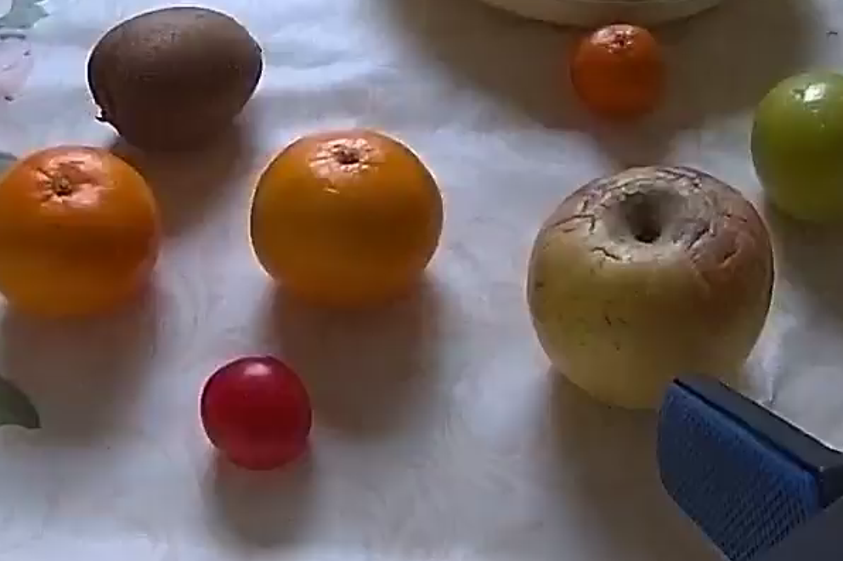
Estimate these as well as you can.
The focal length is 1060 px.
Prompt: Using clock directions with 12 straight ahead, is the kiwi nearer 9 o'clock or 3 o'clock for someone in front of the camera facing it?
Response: 3 o'clock

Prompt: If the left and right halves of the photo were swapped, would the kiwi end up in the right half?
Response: yes

